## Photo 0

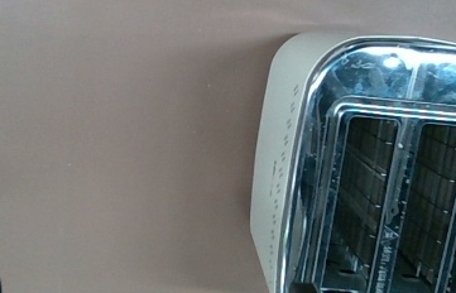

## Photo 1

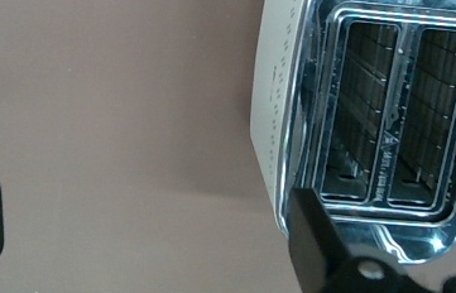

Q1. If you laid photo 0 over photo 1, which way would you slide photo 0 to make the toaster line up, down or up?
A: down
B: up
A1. B

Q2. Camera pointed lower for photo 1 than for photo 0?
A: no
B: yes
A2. B

